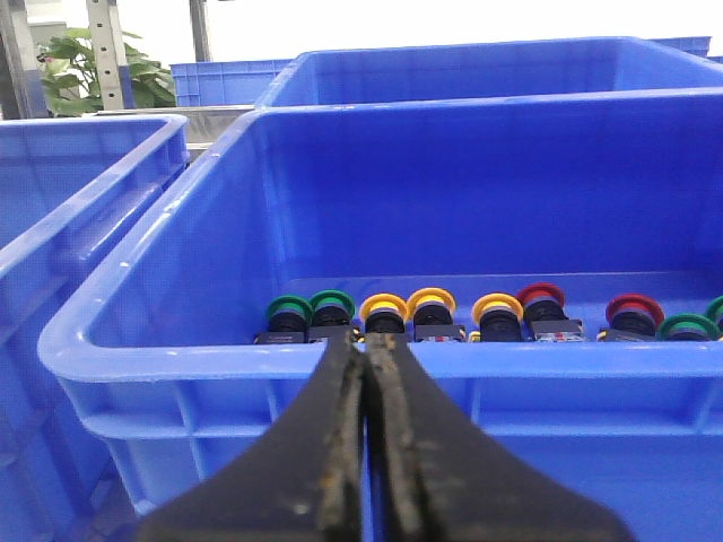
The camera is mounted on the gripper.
Not the pixel distance, the real one: how far is the yellow buttons seen at x=384, y=311 from the point at x=436, y=469? (in cm) Answer in JSON.
Answer:
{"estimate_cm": 33.9}
Please give distance of the point at x=356, y=323 from the point at x=700, y=155. (in cm) Answer in JSON.
Answer:
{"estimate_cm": 29.9}
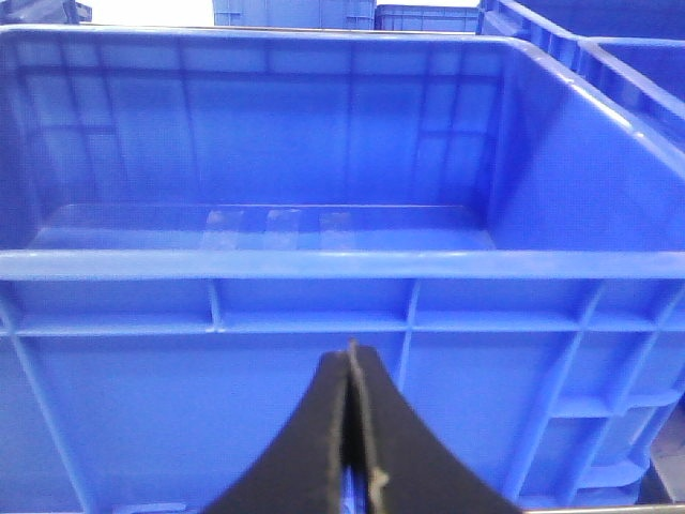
Not the pixel distance, the real one: how far is the point at x=162, y=303 from the empty blue box seen at x=321, y=265? (in cm) Answer in JSON.
Answer:
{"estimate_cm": 5.7}
Please give distance of the point at x=169, y=334 from the point at x=655, y=63. (in cm) Answer in JSON.
Answer:
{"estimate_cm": 44.5}
